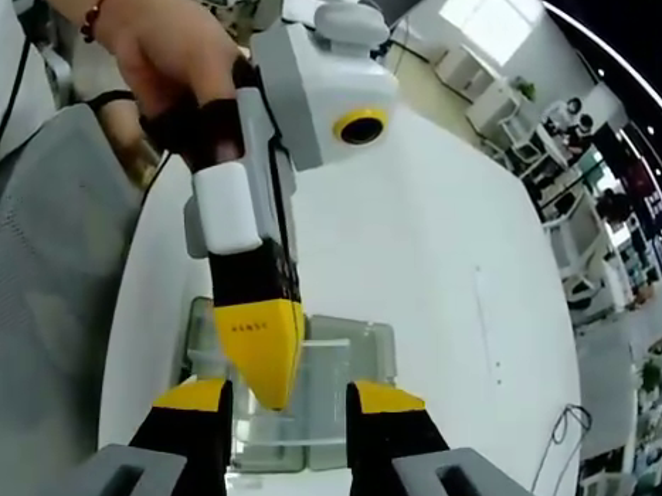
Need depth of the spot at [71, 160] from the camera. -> 18.1 cm
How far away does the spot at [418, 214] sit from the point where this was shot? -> 54.5 cm
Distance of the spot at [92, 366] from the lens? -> 21.3 cm
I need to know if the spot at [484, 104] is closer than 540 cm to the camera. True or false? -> True
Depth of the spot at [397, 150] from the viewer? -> 62.5 cm
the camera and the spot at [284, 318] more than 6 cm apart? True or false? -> True
